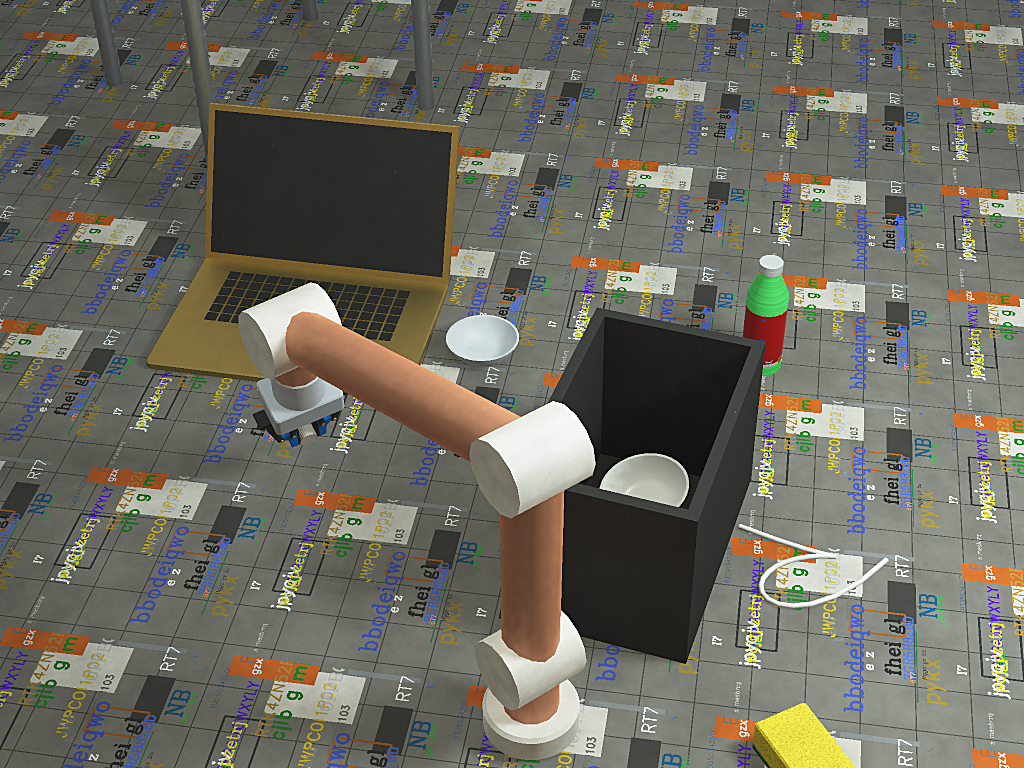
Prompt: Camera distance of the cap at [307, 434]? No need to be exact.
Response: 191 cm

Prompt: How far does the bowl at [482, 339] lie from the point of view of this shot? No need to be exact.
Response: 218 cm

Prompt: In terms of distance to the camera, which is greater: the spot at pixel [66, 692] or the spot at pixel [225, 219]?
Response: The spot at pixel [225, 219]

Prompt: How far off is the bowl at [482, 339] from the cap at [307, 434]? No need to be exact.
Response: 36 cm

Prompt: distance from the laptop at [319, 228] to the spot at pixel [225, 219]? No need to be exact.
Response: 14 cm

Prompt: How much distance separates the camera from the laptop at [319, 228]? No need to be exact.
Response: 227 cm

